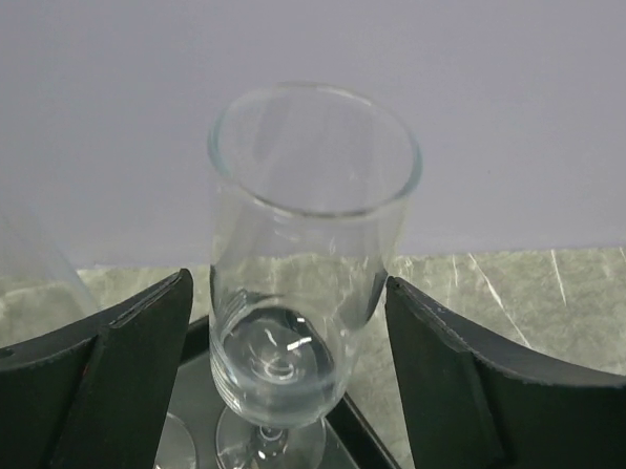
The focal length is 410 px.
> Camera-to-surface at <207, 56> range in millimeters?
~224 millimeters
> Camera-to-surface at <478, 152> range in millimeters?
~309 millimeters
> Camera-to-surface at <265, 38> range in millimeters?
~222 millimeters
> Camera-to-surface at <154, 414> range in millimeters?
~114 millimeters
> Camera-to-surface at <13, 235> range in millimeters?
~300 millimeters
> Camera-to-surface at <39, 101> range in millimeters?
~229 millimeters
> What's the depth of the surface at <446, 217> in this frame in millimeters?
~362 millimeters
